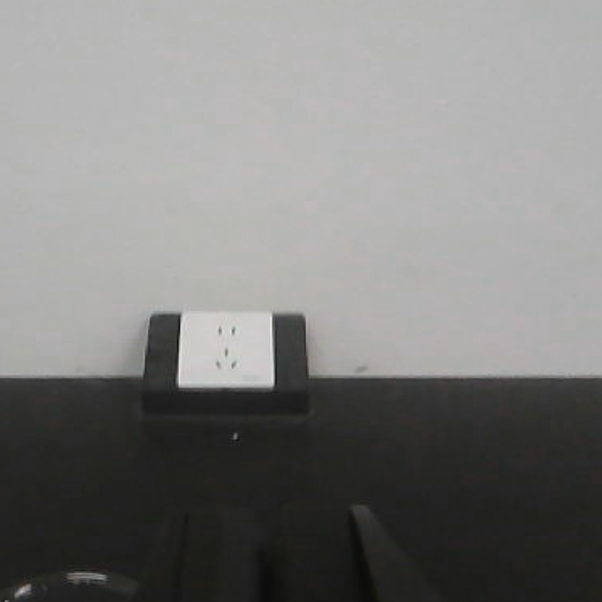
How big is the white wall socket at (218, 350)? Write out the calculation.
Real size ≈ 8.5 cm
Endpoints: (179, 350), (272, 350)
Size in the image = 272 - 179 = 93 px
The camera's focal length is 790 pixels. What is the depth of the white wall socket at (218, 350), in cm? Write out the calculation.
Depth = focal length × real size / size in the image = 790 × 8.5 / 93 = 72.2 cm
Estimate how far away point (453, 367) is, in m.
0.79
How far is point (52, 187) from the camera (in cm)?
71.5
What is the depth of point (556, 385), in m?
0.77
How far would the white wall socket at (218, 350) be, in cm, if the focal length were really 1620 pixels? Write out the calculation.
Depth = focal length × real size / size in the image = 1620 × 8.5 / 93 = 148.1 cm
